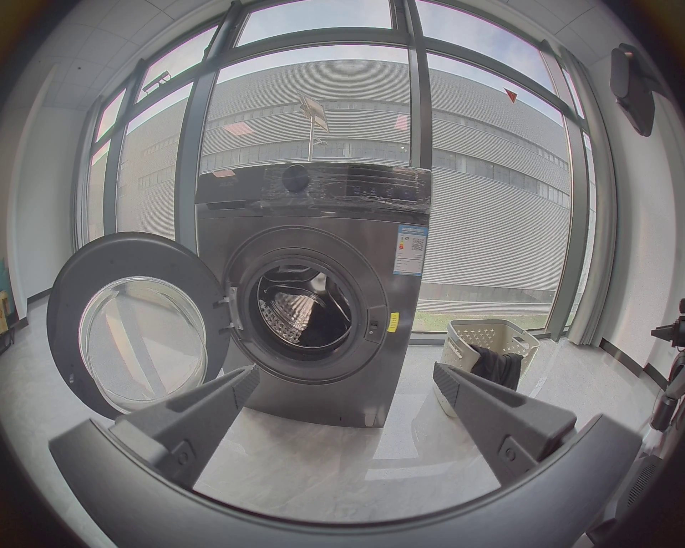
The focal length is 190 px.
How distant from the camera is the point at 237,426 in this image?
20.18 inches

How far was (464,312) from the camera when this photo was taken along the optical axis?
3.686 feet

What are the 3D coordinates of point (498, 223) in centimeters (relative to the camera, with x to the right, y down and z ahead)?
(99.2, -32.0, 93.8)

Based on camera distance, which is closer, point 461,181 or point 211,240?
point 211,240

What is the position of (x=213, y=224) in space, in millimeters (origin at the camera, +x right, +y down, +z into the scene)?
(-337, -128, 418)

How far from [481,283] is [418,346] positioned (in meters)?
0.596

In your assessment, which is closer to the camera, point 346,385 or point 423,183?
point 423,183

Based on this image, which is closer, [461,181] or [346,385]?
[346,385]

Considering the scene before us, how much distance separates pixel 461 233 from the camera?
98.4 centimetres

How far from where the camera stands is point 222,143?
37.93 inches

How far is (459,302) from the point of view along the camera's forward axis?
3.633ft

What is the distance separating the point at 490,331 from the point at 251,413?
44.28 inches

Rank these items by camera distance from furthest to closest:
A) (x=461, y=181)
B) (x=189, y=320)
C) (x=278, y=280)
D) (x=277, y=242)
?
(x=461, y=181), (x=278, y=280), (x=277, y=242), (x=189, y=320)

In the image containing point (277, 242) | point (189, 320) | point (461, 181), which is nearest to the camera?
point (189, 320)

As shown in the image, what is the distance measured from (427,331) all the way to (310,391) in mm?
946

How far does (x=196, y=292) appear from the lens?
364mm

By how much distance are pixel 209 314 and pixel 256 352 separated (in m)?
0.196

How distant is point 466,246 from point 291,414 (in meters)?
1.245

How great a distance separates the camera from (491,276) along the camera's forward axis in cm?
103.6

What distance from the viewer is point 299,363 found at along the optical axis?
0.508 m

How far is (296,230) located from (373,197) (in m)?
0.182

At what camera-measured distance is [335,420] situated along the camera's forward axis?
558 millimetres

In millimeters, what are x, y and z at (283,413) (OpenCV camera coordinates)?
(-218, 521, 573)
